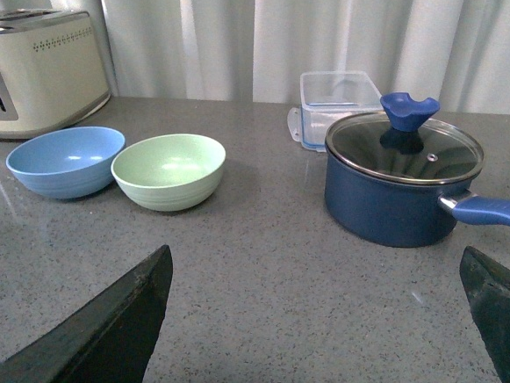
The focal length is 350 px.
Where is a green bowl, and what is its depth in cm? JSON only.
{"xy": [168, 172], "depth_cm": 48.3}
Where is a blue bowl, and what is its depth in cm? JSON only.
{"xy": [65, 163], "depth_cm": 48.9}
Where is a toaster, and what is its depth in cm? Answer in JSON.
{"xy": [53, 82], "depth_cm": 59.3}
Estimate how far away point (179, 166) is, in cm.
48.9
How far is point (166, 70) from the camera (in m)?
0.78
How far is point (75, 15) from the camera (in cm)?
64.9
